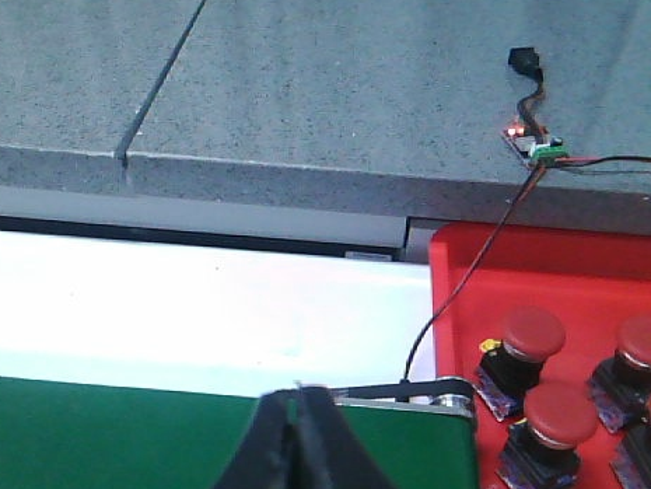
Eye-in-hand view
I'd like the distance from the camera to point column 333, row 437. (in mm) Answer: About 96 millimeters
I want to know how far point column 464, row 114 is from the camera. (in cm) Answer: About 56.3 centimeters
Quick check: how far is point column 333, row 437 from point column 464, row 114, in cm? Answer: About 49.8 centimeters
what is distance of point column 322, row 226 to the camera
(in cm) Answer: About 56.4 centimeters
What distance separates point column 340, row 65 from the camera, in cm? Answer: About 62.2 centimeters
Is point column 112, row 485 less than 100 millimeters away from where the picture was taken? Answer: Nope
